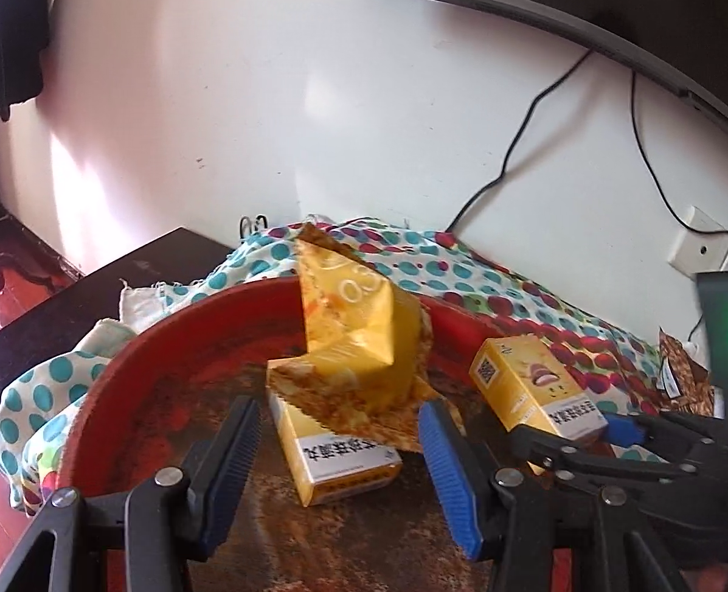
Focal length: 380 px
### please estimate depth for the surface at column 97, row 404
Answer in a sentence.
The surface at column 97, row 404 lies at roughly 14.7 centimeters from the camera.

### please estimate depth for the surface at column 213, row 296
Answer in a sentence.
The surface at column 213, row 296 lies at roughly 23.9 centimeters from the camera.

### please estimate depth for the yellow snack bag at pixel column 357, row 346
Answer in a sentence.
The yellow snack bag at pixel column 357, row 346 lies at roughly 17.6 centimeters from the camera.

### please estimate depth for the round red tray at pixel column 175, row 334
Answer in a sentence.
The round red tray at pixel column 175, row 334 lies at roughly 21.4 centimeters from the camera.

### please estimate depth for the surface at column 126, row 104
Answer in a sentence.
The surface at column 126, row 104 lies at roughly 60.0 centimeters from the camera.

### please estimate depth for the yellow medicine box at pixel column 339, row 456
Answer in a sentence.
The yellow medicine box at pixel column 339, row 456 lies at roughly 17.4 centimeters from the camera.

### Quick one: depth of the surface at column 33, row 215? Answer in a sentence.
Seen from the camera, the surface at column 33, row 215 lies at a depth of 103.3 centimeters.

